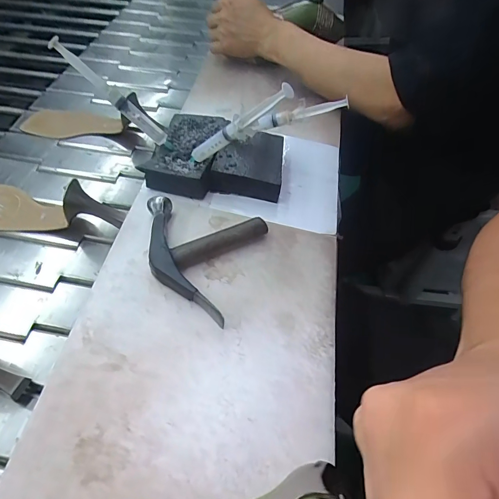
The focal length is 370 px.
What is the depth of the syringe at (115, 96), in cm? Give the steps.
Opposite edges: (53, 36), (166, 139)
Physical size: about 18.0 cm
Apparent size = sqrt((166 - 53)^2 + (139 - 36)^2) = 153 px
Depth = focal length * physical size / apparent size = 370 * 18.0 / 153 = 43.5 cm
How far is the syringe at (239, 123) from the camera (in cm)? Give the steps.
Opposite edges: (194, 161), (292, 88)
Physical size: about 13.4 cm
Apparent size = sqrt((292 - 194)^2 + (161 - 88)^2) = 122 px
Depth = focal length * physical size / apparent size = 370 * 13.4 / 122 = 40.6 cm
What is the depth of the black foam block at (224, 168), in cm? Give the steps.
Opposite edges: (135, 166), (281, 178)
Physical size: about 19.2 cm
Apparent size = sqrt((281 - 135)^2 + (178 - 166)^2) = 146 px
Depth = focal length * physical size / apparent size = 370 * 19.2 / 146 = 48.7 cm
